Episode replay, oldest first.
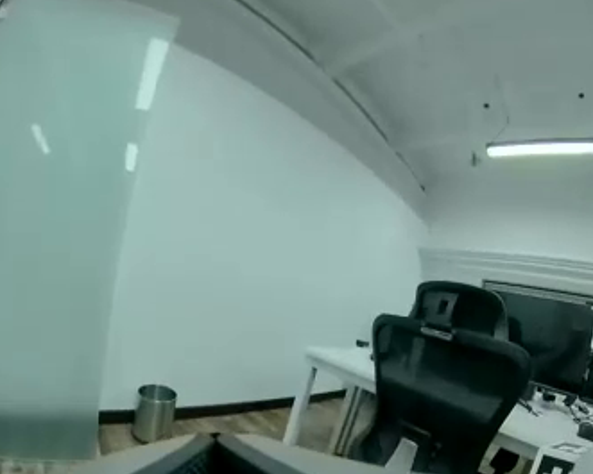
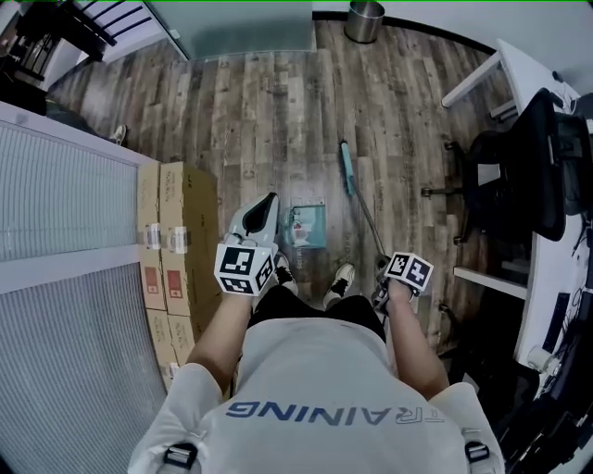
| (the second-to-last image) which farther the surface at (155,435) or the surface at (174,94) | surface at (174,94) |
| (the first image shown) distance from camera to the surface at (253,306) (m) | 1.87 |
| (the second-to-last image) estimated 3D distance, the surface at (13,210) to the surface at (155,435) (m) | 1.36 |
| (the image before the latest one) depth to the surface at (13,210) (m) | 0.72 |
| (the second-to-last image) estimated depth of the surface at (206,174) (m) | 1.69 |
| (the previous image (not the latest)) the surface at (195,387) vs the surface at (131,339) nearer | surface at (131,339) |
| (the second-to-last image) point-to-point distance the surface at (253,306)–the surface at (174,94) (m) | 1.55 |
